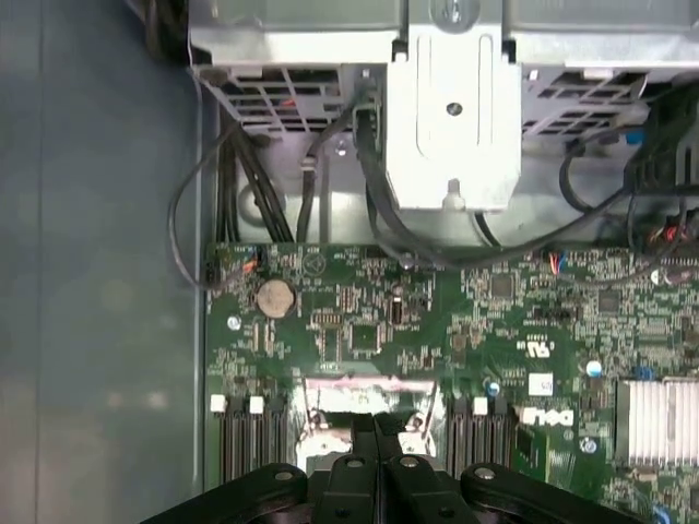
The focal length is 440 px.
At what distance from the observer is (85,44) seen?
0.136 m

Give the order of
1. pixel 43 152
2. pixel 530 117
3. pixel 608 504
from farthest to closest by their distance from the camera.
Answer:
1. pixel 608 504
2. pixel 530 117
3. pixel 43 152

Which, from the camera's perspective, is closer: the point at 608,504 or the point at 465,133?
the point at 465,133

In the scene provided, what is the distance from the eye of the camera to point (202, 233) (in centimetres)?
23.8

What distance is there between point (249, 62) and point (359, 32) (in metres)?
0.042

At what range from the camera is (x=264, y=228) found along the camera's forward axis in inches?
10.05

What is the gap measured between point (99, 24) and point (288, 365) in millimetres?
173

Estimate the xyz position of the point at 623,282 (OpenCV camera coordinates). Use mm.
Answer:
(149, 8, 232)

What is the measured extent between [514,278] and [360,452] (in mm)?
152

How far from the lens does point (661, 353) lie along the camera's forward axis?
23.2 centimetres

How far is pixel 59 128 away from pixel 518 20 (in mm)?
156

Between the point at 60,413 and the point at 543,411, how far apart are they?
223 mm

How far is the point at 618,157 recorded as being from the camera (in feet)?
0.809

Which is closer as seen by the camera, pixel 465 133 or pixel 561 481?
pixel 465 133

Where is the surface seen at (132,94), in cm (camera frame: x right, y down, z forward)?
(-8.2, -6.6, 16.5)

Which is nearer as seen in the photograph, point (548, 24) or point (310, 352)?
point (548, 24)

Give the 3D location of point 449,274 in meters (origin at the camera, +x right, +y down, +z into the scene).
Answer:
(0.056, 0.004, 0.236)

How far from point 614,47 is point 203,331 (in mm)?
228

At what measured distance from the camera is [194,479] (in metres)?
0.233

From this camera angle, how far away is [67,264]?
0.415ft

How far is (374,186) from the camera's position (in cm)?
16.6

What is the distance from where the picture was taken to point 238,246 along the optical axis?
0.786 ft

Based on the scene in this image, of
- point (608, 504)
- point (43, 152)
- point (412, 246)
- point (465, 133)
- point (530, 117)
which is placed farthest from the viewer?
point (608, 504)
